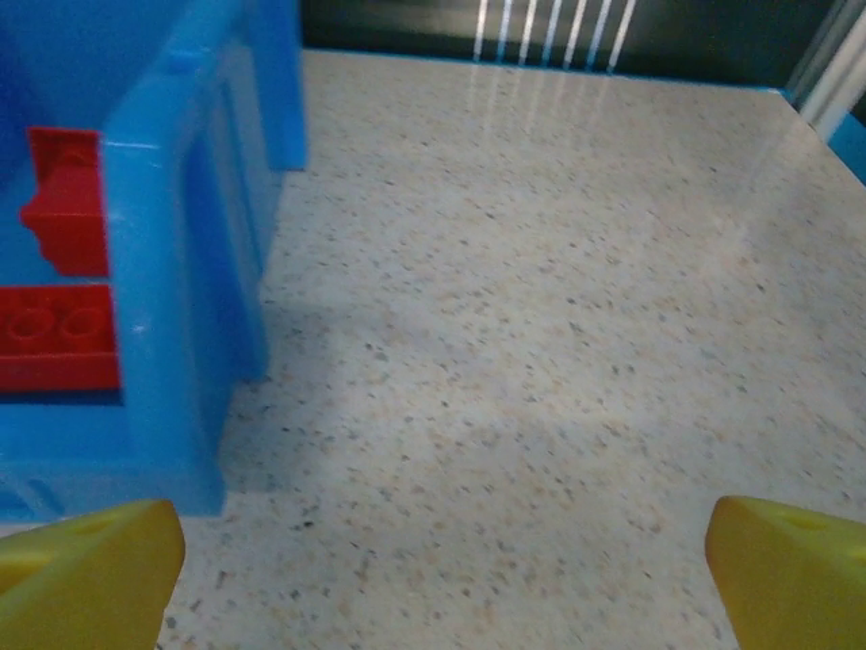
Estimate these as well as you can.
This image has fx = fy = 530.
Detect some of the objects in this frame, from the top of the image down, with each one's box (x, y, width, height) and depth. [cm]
1. blue plastic bin: [0, 0, 304, 521], 11.0 cm
2. red toy brick: [20, 127, 88, 149], 19.5 cm
3. red toy brick: [0, 284, 120, 109], 17.2 cm

